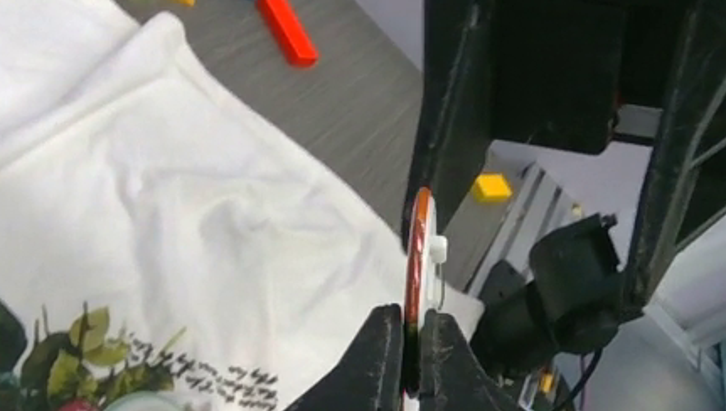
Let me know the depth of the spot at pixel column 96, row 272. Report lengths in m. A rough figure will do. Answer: 0.43 m
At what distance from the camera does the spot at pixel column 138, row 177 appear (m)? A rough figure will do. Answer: 0.49 m
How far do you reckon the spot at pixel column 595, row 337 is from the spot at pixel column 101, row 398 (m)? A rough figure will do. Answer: 0.33 m
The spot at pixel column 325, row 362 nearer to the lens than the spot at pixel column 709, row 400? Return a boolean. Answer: true
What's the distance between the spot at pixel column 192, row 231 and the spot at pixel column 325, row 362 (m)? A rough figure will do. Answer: 0.12 m
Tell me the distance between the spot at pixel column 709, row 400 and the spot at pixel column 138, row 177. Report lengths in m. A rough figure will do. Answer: 0.69 m
